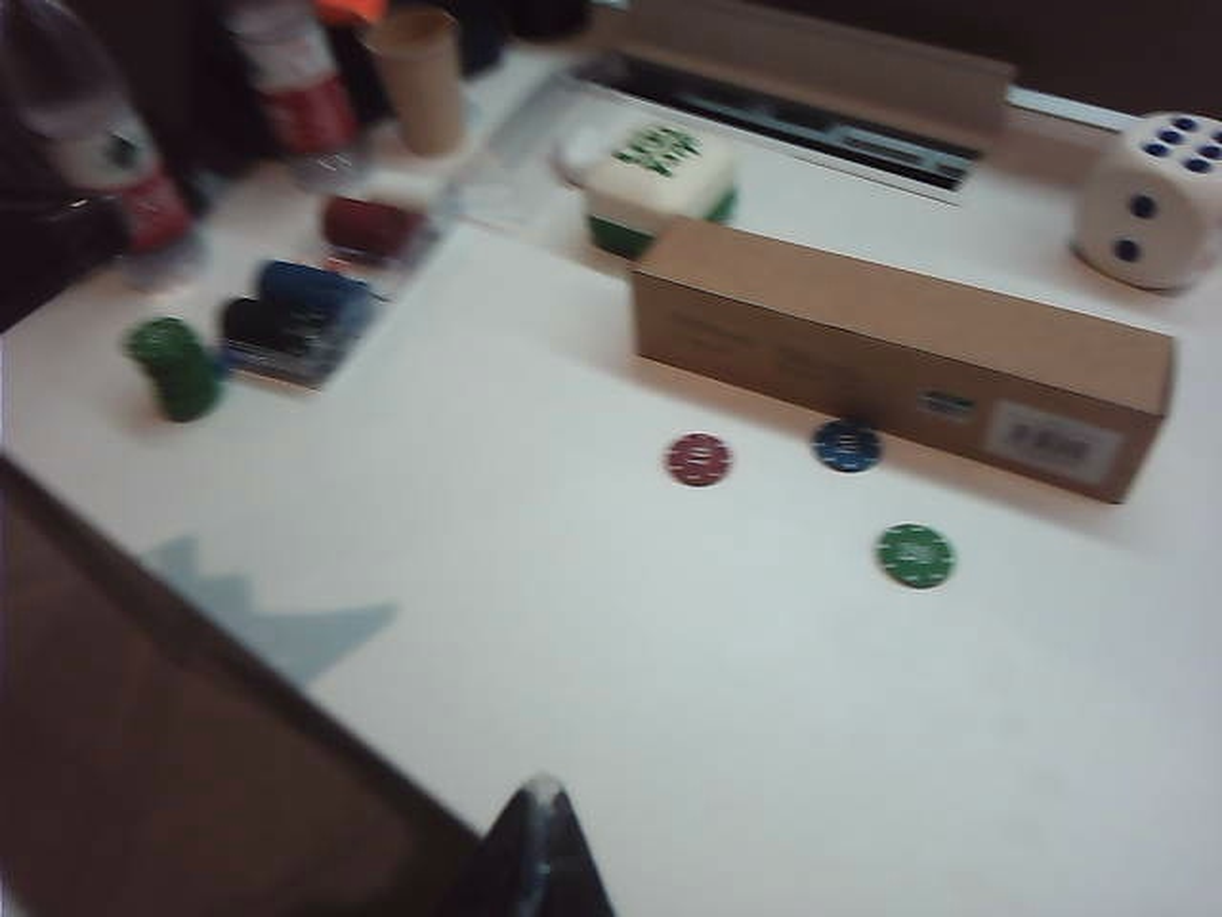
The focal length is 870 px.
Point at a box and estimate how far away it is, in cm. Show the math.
Location: (1045, 392)
Opposite edges: (633, 287), (1159, 424)
Span in the image = √((1159 - 633)² + (424 - 287)²) = 544 px
Actual span ≈ 28.8 cm
Distance = focal length · actual span / span in the image = 870 · 28.8 / 544 = 46.1 cm
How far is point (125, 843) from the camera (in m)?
1.078
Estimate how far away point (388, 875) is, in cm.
103.1
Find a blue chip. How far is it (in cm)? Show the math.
Location: (846, 447)
Opposite edges: (814, 446), (881, 446)
Span in the image = 881 - 814 = 67 px
Actual span ≈ 3.8 cm
Distance = focal length · actual span / span in the image = 870 · 3.8 / 67 = 49.3 cm
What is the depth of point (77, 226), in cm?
21.9
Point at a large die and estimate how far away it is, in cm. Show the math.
Location: (1152, 195)
Opposite edges: (1148, 117), (1148, 287)
Span in the image = 287 - 117 = 170 px
Actual span ≈ 10.7 cm
Distance = focal length · actual span / span in the image = 870 · 10.7 / 170 = 54.8 cm
